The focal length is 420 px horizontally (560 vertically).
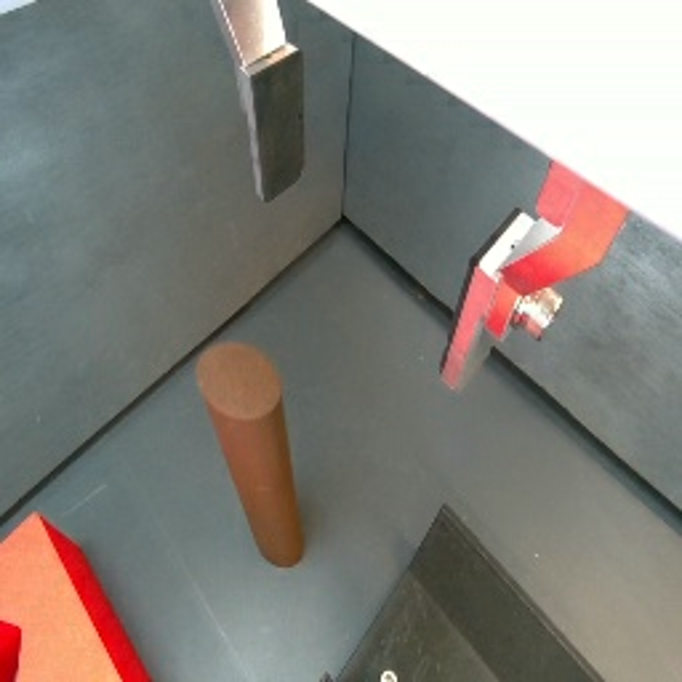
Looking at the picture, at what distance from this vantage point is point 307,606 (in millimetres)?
260

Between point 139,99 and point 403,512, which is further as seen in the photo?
point 139,99

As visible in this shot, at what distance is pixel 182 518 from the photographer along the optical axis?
0.286 meters

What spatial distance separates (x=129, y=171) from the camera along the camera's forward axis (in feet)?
1.018

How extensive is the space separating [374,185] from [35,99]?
26.7 cm

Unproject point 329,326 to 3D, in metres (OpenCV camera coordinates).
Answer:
(-0.003, -0.011, 0.360)

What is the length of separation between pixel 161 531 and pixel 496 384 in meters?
0.262

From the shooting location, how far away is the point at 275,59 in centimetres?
12.0

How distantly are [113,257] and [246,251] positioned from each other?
10.4 centimetres

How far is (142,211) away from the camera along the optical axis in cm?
31.6

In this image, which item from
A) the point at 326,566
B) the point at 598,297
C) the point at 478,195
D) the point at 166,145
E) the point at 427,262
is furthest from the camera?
the point at 427,262

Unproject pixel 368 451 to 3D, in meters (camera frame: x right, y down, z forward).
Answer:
(0.026, 0.059, 0.307)

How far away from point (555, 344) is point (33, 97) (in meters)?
0.393

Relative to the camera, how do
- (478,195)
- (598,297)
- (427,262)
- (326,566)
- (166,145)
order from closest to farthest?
(326,566) → (598,297) → (166,145) → (478,195) → (427,262)

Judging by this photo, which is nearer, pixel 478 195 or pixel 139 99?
pixel 139 99

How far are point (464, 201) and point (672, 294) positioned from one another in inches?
6.01

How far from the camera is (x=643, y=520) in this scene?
281 millimetres

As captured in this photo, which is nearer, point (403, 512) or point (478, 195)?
point (403, 512)

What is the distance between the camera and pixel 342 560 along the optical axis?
0.892 feet

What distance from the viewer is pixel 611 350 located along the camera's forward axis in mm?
295

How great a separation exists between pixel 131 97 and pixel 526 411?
1.143 feet

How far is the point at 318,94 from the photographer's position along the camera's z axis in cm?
39.0

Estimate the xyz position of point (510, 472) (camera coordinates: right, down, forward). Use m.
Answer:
(0.127, 0.069, 0.298)
